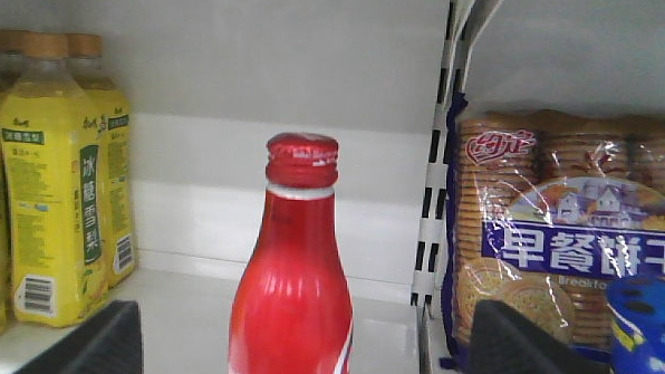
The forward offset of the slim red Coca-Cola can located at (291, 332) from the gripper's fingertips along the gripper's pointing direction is 8.3 cm.
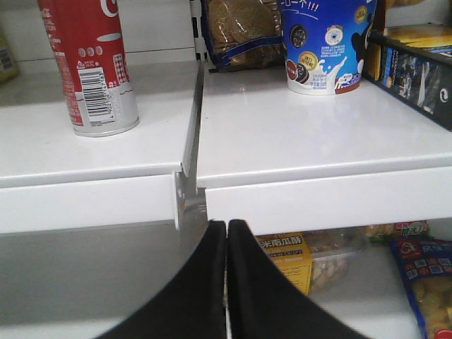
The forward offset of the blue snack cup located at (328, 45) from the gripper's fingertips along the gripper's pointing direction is 20.5 cm.
